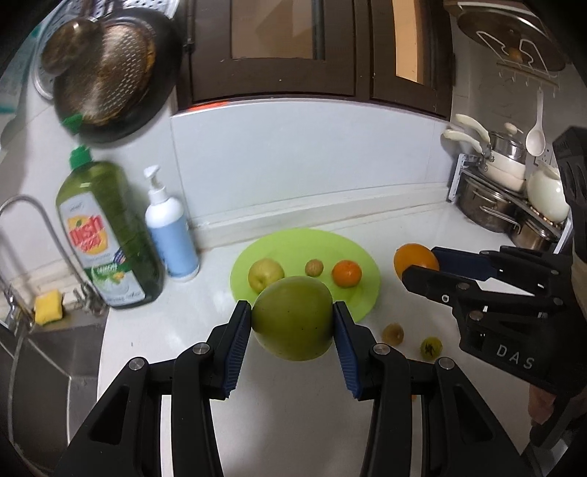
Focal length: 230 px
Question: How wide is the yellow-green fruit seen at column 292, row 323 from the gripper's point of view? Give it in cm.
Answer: 4.1 cm

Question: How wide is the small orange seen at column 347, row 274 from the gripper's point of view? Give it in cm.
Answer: 4.3 cm

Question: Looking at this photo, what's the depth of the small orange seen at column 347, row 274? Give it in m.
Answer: 0.303 m

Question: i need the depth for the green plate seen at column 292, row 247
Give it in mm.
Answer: 393 mm

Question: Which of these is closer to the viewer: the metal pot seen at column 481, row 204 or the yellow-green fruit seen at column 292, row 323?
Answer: the yellow-green fruit

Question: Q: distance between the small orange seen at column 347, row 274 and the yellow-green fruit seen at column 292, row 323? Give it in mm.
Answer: 217 mm

